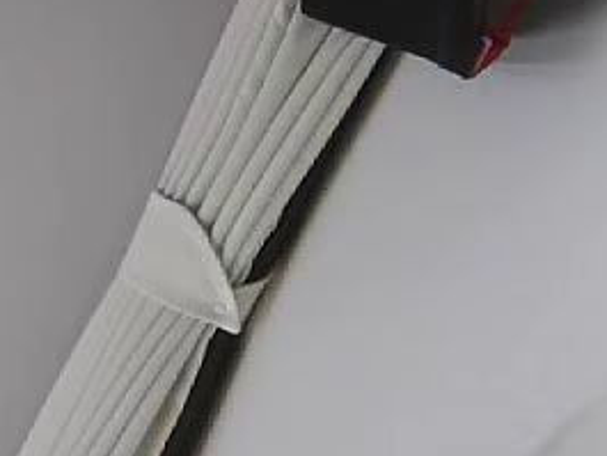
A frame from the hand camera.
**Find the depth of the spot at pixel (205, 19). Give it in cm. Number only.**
81.2

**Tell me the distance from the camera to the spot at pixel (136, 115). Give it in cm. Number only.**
81.5

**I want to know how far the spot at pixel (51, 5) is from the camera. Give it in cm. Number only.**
78.8

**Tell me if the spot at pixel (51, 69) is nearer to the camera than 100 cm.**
Yes.

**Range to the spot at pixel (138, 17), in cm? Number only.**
80.2

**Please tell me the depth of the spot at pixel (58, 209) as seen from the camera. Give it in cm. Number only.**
81.7

